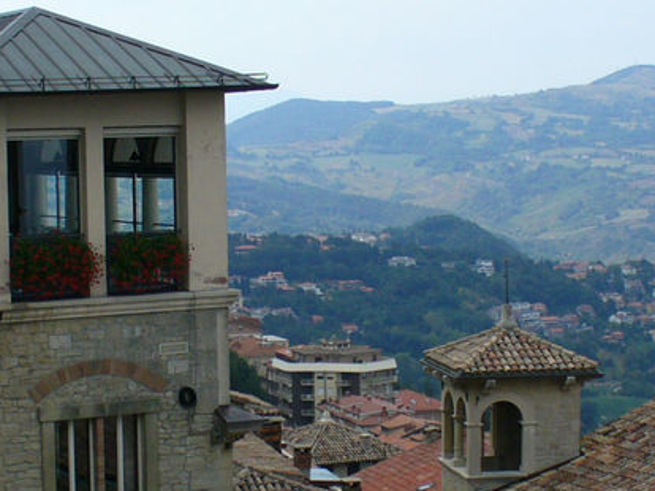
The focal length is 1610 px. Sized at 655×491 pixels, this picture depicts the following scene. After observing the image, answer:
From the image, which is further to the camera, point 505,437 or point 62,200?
point 505,437

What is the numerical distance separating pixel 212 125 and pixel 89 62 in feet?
6.78

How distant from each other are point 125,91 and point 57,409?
4700mm

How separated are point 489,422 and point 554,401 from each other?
6.06 feet

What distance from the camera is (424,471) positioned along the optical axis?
5541cm

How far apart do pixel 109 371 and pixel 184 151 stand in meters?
3.46

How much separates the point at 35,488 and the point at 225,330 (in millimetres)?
3873

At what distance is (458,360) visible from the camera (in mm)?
34209

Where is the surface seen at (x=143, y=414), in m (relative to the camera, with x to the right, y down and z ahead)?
(-2.75, 2.51, 23.92)

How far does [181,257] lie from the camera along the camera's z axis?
2412 cm

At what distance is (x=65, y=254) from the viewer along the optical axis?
23125 millimetres

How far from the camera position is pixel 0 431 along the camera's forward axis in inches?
903

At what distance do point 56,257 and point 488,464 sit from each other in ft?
49.2

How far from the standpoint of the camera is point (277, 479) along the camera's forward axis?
31076mm

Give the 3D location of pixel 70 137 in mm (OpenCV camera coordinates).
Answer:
(-3732, -1571, 23380)

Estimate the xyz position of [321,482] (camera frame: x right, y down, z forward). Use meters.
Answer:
(-0.14, 6.16, 41.71)

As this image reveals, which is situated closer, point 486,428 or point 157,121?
point 157,121

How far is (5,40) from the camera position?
77.2 feet

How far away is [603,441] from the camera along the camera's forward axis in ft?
113

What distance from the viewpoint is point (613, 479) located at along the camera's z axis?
32.5 meters

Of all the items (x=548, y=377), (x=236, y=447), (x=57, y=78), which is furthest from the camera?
(x=236, y=447)

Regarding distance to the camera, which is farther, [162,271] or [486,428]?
[486,428]

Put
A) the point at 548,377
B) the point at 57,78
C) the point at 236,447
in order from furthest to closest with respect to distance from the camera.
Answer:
the point at 236,447 > the point at 548,377 > the point at 57,78
